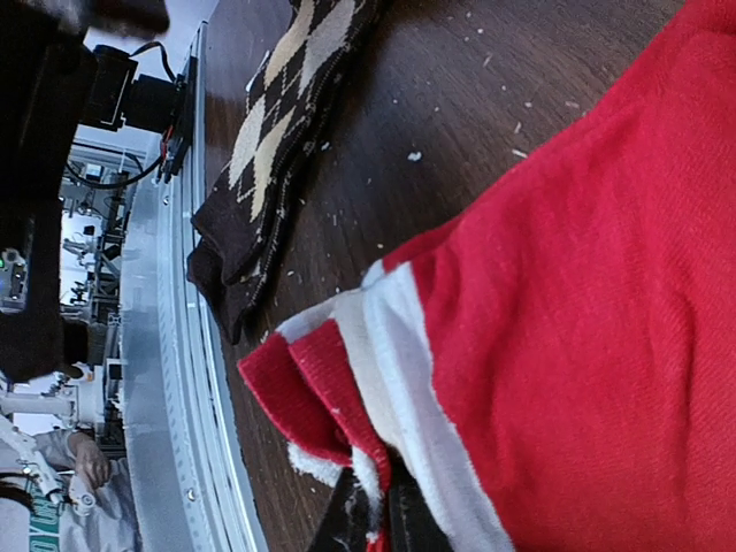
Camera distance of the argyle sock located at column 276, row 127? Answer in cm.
15.8 centimeters
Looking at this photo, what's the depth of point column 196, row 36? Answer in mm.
486 millimeters
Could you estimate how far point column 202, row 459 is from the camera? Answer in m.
0.218 meters
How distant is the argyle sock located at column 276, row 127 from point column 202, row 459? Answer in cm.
20.5 centimeters
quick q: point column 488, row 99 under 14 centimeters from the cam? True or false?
true
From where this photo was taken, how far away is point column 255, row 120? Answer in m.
0.181 meters
